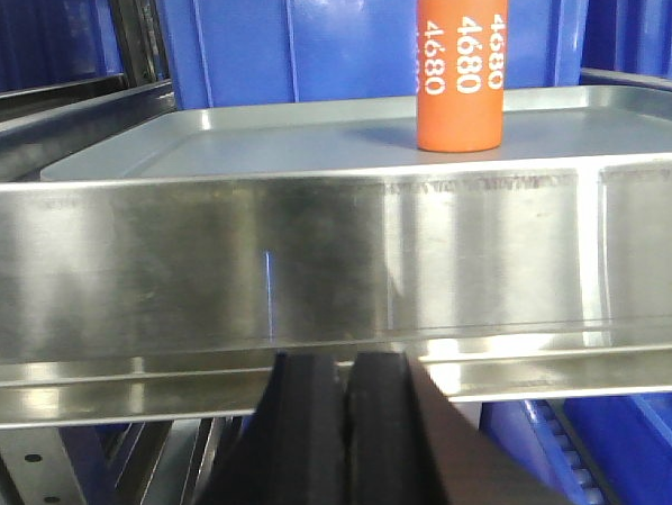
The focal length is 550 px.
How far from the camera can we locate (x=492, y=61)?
27.5 cm

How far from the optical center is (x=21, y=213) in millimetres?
203

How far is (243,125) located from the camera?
1.408ft

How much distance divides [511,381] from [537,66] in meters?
0.292

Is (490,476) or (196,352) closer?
(490,476)

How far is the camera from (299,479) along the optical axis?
7.4cm

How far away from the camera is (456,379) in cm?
23.4

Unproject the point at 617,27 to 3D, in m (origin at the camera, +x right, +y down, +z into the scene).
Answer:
(0.281, -0.225, 0.552)

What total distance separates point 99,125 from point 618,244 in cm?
37.2

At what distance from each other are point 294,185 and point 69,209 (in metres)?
0.082

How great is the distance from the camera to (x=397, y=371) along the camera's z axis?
106mm

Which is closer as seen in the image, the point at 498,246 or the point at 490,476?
the point at 490,476

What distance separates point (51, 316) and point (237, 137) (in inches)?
8.18

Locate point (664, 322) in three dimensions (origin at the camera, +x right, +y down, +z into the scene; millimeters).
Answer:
(137, 29, 234)

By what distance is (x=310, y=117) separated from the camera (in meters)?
0.429

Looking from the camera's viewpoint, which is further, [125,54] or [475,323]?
[125,54]

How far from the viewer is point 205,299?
0.703 feet

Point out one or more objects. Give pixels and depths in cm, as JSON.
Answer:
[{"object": "orange capacitor", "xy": [461, 72], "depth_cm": 27.3}]
